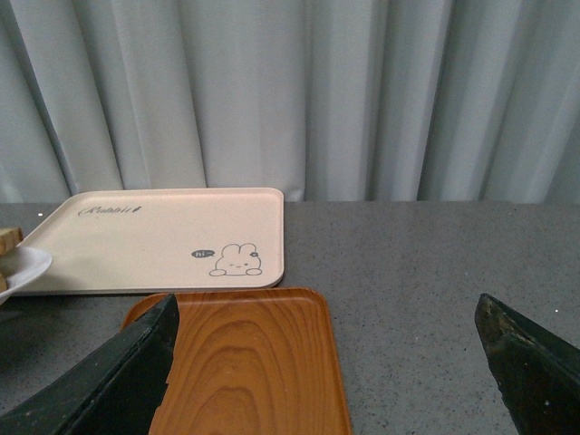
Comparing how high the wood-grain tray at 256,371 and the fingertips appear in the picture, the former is lower.
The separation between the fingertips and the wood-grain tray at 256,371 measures 276 mm.
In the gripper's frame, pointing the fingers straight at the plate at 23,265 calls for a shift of 293 mm left and 161 mm down.
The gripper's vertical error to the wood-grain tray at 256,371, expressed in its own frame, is 227 mm down.
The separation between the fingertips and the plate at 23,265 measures 406 mm.
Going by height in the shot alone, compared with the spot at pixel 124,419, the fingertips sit higher.
